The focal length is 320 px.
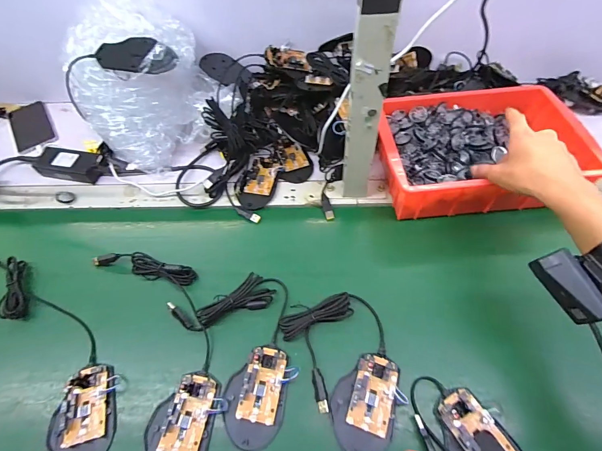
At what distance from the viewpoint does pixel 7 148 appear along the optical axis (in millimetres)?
638

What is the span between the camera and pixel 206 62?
0.60 m

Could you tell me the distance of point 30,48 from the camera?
69.4cm

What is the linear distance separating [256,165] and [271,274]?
0.670 feet

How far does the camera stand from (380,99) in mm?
364

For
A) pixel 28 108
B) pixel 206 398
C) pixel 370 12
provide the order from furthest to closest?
pixel 28 108 > pixel 206 398 > pixel 370 12

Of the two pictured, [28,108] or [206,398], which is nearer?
[206,398]

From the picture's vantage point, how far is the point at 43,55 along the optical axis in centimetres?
71.7

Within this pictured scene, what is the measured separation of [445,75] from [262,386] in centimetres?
62.7

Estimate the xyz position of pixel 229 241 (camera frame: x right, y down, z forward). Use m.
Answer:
(-0.113, 0.025, 0.495)

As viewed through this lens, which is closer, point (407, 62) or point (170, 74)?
point (170, 74)

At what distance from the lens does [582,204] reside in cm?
31.3

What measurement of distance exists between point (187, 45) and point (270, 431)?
1.856 feet

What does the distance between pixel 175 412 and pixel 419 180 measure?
1.480 ft

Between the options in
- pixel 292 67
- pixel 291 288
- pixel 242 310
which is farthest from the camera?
pixel 292 67

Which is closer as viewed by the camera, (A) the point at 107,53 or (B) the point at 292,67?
(A) the point at 107,53

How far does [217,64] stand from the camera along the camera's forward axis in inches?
23.54

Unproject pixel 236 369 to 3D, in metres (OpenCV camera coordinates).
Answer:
(-0.082, 0.182, 0.398)

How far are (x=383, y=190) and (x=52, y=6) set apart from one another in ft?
2.65

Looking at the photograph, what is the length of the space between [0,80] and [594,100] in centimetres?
118.9

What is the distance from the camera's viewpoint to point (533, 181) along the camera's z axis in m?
0.35

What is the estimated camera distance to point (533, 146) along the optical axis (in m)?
0.36

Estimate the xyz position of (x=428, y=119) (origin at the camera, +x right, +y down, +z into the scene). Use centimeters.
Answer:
(20.9, -17.4, 52.0)
